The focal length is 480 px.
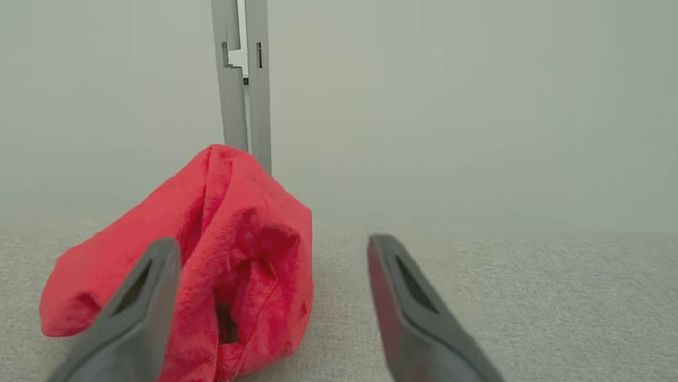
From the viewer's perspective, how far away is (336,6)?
26.23 inches

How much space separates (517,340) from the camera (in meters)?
0.321

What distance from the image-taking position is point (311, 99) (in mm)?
715

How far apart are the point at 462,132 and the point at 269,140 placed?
283 millimetres

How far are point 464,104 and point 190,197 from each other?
536 mm

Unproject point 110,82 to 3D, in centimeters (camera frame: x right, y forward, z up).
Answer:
(-35.9, 71.4, 17.3)

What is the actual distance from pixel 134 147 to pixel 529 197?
62.6 centimetres

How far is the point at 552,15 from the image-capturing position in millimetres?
671

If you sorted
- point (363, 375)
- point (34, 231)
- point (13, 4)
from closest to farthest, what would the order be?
1. point (363, 375)
2. point (34, 231)
3. point (13, 4)

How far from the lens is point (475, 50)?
68.9 centimetres

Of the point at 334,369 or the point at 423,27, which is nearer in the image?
the point at 334,369

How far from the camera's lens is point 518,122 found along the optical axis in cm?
72.5

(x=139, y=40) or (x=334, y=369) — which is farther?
(x=139, y=40)

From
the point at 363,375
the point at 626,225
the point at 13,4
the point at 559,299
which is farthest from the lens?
the point at 626,225

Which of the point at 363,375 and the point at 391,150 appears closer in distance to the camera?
the point at 363,375

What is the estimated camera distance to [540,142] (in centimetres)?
73.7

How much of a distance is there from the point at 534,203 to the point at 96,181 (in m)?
0.713

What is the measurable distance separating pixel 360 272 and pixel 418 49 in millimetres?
410

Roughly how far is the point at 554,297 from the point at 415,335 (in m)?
0.324

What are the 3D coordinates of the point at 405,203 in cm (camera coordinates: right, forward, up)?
(10.3, 77.6, -2.1)

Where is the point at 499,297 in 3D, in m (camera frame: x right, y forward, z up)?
(0.114, 0.364, -0.078)

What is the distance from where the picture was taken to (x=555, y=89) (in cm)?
70.7

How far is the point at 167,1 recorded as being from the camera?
0.669 meters
